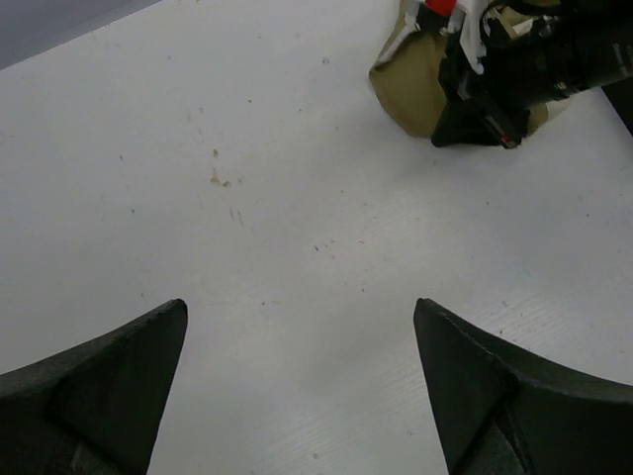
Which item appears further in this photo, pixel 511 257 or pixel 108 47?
pixel 108 47

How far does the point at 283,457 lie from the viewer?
0.366 meters

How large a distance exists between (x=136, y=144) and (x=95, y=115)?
61 millimetres

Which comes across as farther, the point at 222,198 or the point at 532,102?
the point at 222,198

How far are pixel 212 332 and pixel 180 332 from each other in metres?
0.259

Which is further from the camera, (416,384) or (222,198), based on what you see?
(222,198)

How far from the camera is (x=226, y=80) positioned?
17.02 inches

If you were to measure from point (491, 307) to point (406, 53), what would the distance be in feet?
0.957

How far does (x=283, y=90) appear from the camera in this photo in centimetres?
43.1

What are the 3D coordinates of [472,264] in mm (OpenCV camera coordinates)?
(155, 25, 398)

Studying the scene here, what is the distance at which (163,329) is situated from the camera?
0.123 metres

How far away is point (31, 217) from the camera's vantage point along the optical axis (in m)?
0.404

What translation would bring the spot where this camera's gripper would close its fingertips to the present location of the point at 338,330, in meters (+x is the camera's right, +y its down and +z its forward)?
(0.024, 0.065, 0.238)

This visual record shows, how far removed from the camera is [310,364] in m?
0.381

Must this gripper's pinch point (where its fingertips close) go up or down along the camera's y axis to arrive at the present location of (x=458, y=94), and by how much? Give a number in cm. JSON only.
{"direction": "up", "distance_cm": 14.3}

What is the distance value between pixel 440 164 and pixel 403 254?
10.8cm

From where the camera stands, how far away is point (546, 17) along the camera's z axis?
28.2 centimetres

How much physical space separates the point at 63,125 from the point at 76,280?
175 millimetres

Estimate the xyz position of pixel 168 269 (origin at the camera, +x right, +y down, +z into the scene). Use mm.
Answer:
(-159, 30, 396)

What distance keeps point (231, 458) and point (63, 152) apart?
36.6 centimetres

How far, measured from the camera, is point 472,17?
0.263 meters

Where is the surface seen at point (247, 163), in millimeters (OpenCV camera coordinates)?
(-81, -83, 416)

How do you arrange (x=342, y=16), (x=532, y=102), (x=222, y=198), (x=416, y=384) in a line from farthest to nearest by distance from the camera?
1. (x=342, y=16)
2. (x=222, y=198)
3. (x=416, y=384)
4. (x=532, y=102)

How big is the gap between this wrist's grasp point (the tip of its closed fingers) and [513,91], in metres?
0.257

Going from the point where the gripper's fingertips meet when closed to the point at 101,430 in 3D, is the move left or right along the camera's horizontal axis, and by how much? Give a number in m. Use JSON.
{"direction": "left", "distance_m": 0.043}

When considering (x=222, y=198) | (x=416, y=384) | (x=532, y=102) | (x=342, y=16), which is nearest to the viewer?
(x=532, y=102)

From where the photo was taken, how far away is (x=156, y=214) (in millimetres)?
406
